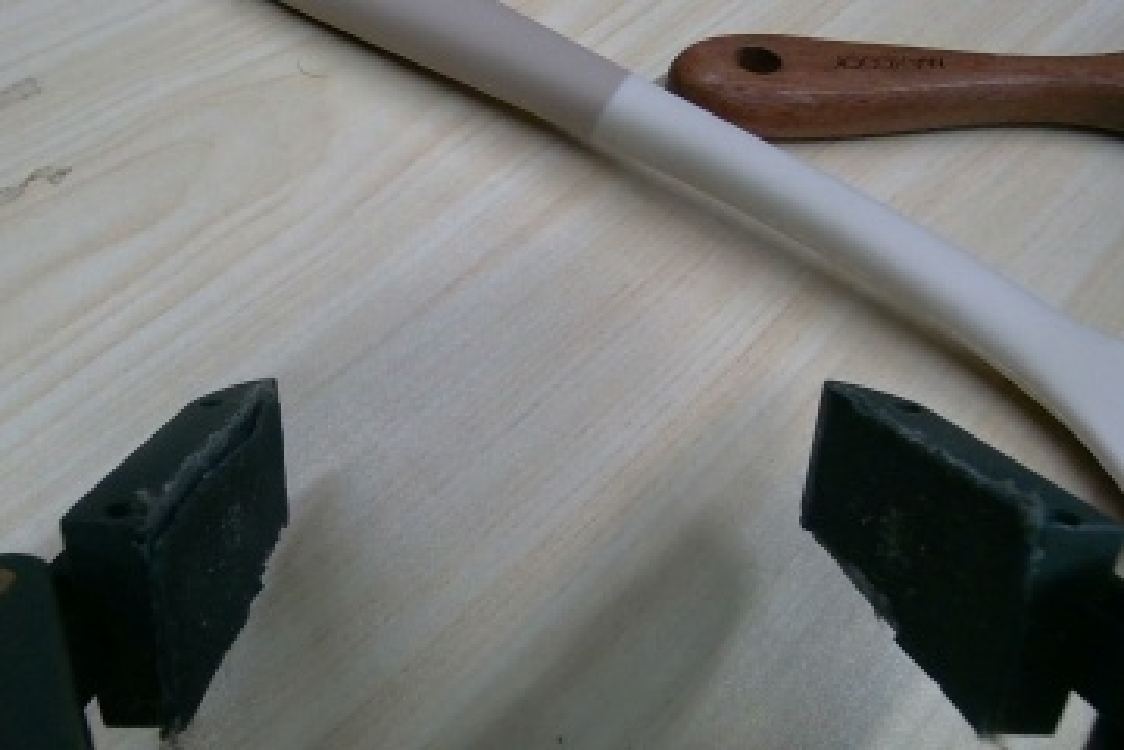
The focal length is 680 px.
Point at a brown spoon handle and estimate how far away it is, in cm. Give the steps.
Pixel: (797, 85)
Edge pixels: (908, 48), (908, 129)
Size in pixels = 129 − 48 = 81 px
Actual size ≈ 1.7 cm
Depth = focal length × actual size / size in pixels = 680 × 1.7 / 81 = 14.3 cm
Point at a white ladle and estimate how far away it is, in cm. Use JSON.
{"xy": [485, 45], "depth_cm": 13.9}
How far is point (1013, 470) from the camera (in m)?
0.067
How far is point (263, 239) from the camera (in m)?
0.132
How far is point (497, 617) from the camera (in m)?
0.104
